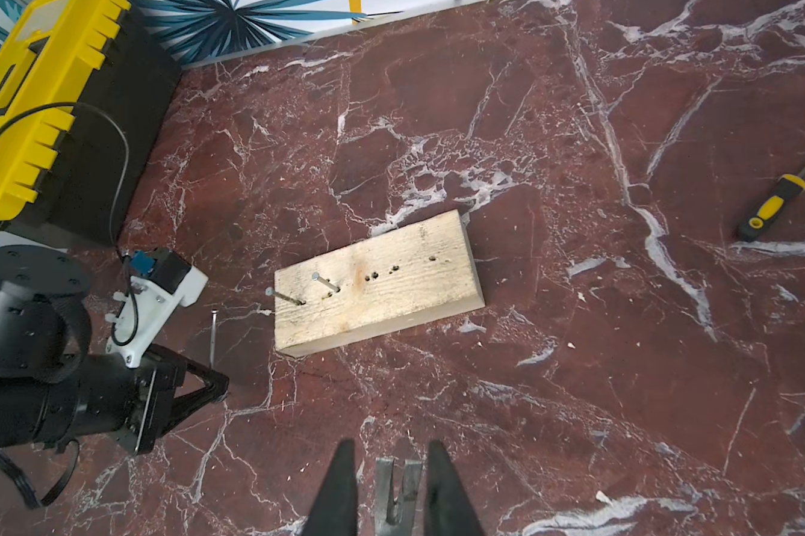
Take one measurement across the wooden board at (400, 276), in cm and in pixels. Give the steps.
Real size ≈ 20.2 cm
Edges: (275, 311), (472, 257)
Size in pixels = √((472 - 275)² + (311 - 257)²) = 204 px
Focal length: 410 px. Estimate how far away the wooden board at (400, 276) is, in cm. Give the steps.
Distance = focal length · real size / size in pixels = 410 · 20.2 / 204 = 40.6 cm
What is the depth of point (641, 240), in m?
0.351
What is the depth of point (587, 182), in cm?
38.8
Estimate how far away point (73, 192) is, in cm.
54.6
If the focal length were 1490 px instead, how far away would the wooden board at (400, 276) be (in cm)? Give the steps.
Distance = focal length · real size / size in pixels = 1490 · 20.2 / 204 = 147.5 cm
